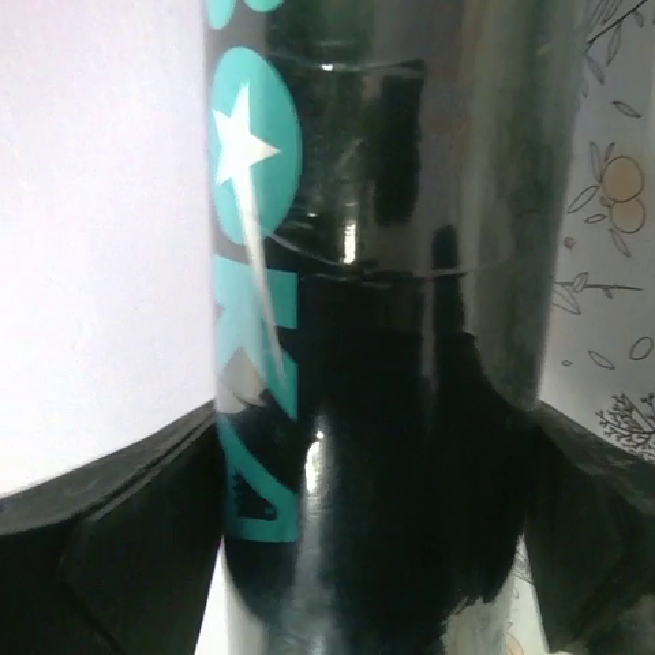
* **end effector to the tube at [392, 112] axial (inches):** 0.3
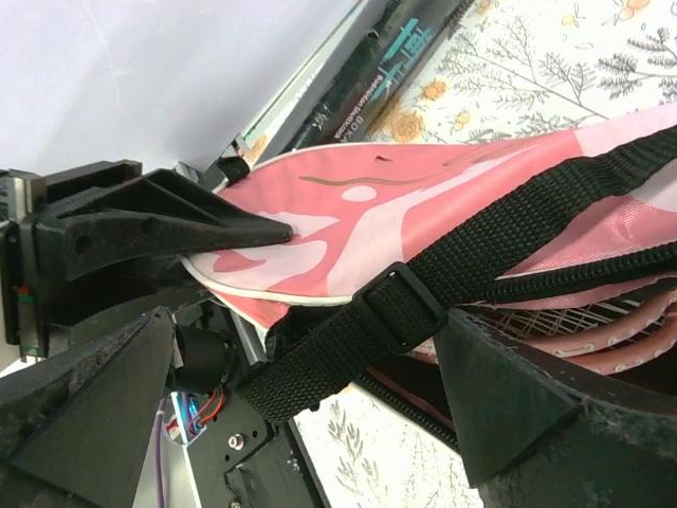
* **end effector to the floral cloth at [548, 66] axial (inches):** 9.6
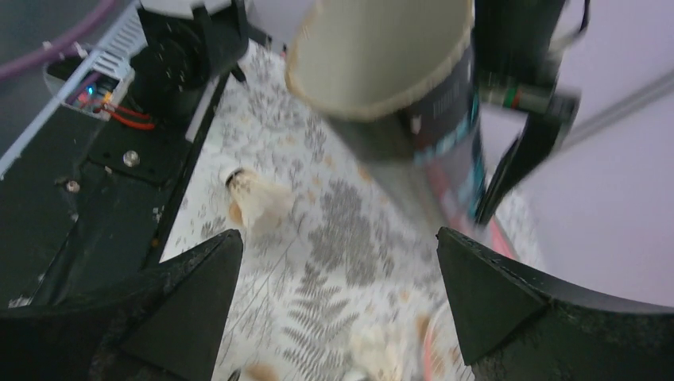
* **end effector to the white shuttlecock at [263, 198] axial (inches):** 6.2
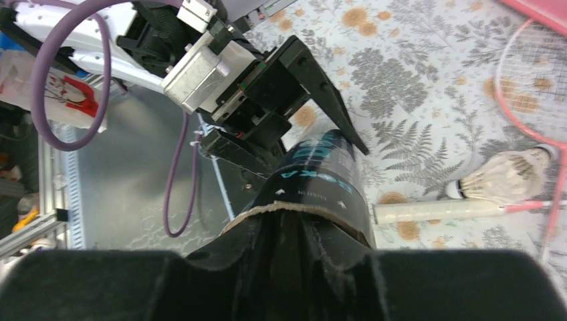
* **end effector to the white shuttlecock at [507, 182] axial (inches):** 4.8
